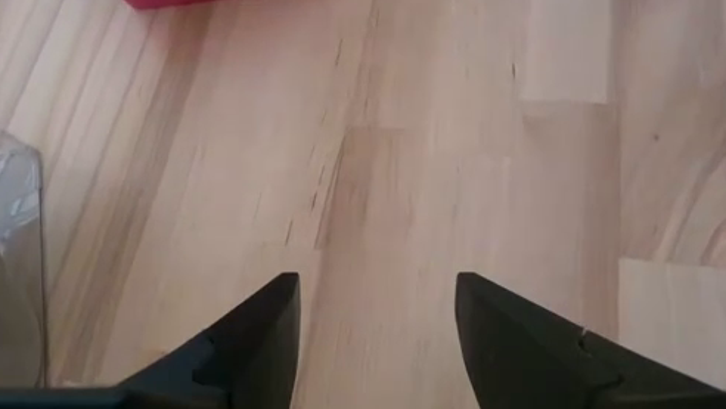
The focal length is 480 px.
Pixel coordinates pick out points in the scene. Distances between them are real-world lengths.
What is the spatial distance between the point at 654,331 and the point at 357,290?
0.439ft

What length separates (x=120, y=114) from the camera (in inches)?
12.44

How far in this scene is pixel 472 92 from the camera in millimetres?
270

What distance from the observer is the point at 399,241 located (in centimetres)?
24.8

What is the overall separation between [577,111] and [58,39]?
370mm

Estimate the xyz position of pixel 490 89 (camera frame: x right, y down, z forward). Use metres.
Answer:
(0.070, -0.063, 0.268)

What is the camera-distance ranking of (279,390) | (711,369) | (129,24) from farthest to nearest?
(129,24)
(711,369)
(279,390)

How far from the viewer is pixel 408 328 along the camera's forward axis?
0.761 ft

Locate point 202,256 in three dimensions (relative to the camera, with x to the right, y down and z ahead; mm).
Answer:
(-91, 29, 267)

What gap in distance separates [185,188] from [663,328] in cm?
25.7

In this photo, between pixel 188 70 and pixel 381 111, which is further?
pixel 188 70

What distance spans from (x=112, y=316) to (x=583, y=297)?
24.9cm

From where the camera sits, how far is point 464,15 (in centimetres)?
28.9

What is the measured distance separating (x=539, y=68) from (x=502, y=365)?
8.75 inches

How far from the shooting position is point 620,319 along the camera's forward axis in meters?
0.216

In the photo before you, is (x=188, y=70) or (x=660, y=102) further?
(x=188, y=70)

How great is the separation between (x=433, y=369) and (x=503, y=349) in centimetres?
15.2

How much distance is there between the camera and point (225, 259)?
26.3cm

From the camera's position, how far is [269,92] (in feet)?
0.975

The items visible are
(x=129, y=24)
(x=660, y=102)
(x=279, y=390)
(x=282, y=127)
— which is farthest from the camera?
(x=129, y=24)

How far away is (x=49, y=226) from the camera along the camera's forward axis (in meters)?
0.296

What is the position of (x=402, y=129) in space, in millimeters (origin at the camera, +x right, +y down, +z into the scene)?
(21, -42, 270)

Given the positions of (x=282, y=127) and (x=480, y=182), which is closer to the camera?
(x=480, y=182)
